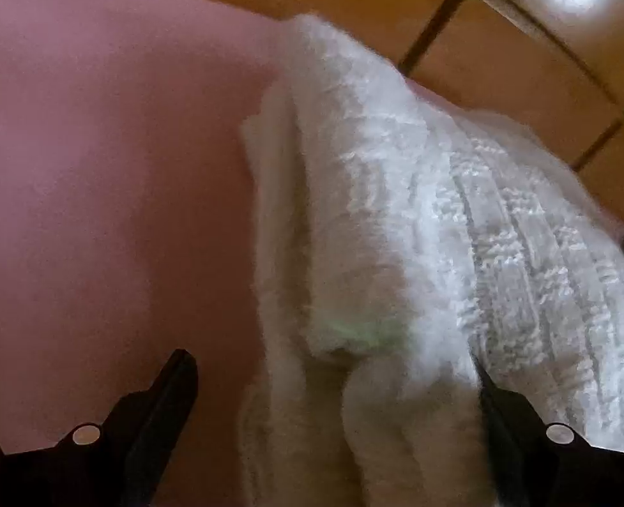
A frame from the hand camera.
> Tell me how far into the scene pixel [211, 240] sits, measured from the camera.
~0.177 m
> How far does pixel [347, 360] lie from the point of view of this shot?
~0.100 m
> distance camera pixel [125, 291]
~0.144 m
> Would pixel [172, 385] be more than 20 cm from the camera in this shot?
no
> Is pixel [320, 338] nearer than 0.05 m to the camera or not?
no
